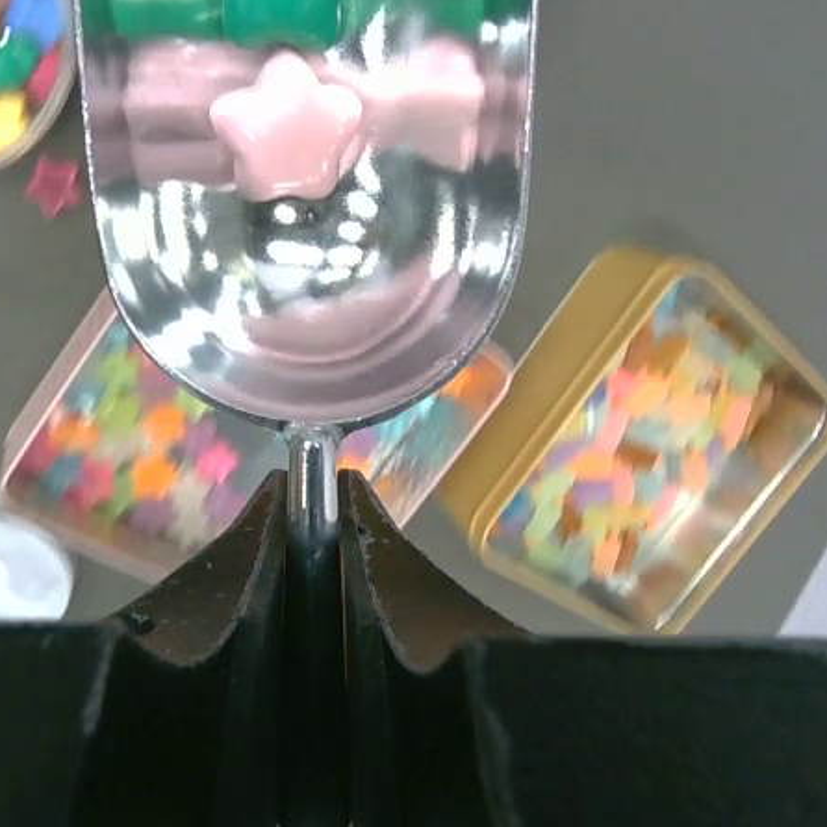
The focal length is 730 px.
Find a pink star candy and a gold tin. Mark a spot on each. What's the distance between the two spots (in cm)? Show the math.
Pink star candy: pixel (288, 127), depth ≈ 9.9 cm
Gold tin: pixel (688, 544), depth ≈ 48.3 cm
Gap in the image plane ≈ 28.0 cm
Depth gap = 48.3 - 9.9 = 38.4 cm
Total distance = √(gap in the image plane² + depth gap²) = √(28.0² + 38.4²) = 47.5 cm
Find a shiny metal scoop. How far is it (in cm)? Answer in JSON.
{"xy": [308, 316], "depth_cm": 10.6}
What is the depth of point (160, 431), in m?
0.345
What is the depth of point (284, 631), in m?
0.103
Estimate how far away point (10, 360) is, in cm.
31.9
